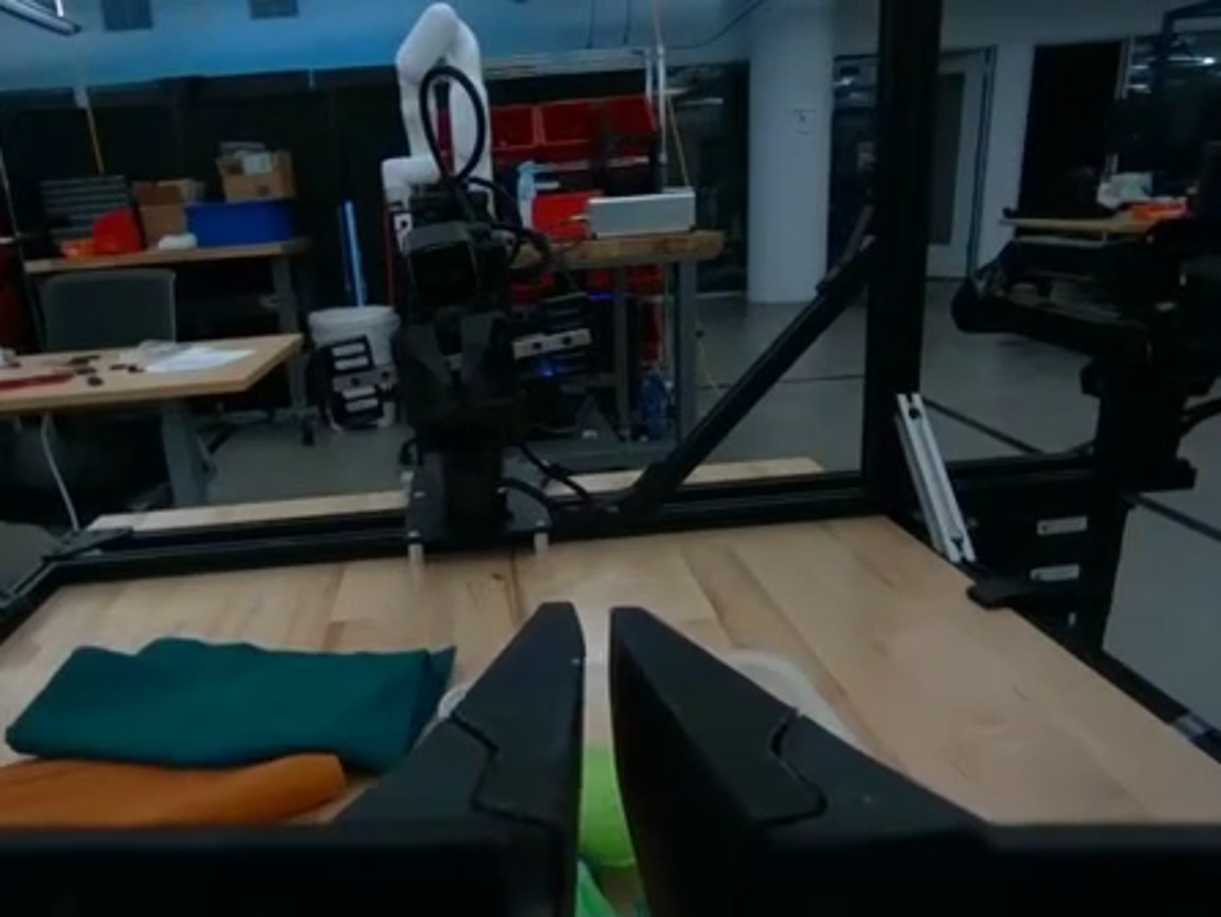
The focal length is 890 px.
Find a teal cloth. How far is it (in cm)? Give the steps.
Pixel: (201, 702)
Endpoints: (35, 696), (432, 712)
Size in pixels = sqrt((432 - 35)^2 + (712 - 696)^2) = 397 px
Physical size ≈ 24.0 cm
Distance from the camera = focal length * physical size / size in pixels = 890 * 24.0 / 397 = 53.8 cm
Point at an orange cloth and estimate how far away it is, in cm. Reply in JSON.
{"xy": [36, 792], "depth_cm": 46.8}
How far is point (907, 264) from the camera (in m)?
0.711
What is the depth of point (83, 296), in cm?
285.9
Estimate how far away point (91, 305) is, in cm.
285.4
